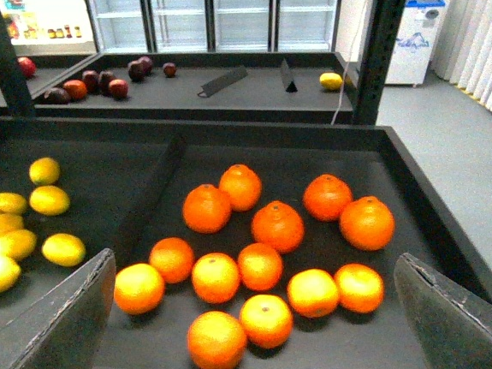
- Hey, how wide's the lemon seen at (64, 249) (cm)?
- approx. 7.5 cm
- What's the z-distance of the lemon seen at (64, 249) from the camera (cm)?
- approx. 58.8 cm
